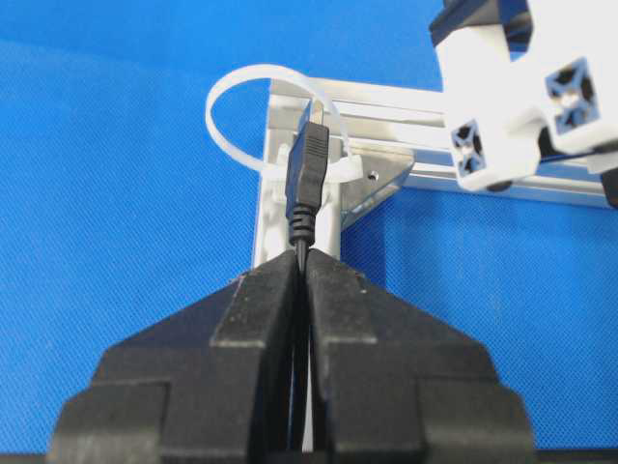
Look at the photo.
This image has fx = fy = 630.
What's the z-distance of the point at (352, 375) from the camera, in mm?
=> 75 mm
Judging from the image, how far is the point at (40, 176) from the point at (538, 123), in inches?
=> 7.8 in
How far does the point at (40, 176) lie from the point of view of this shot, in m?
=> 0.248 m
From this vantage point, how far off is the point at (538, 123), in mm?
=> 113 mm
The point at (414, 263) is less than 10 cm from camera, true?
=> No
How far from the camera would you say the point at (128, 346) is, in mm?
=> 80 mm
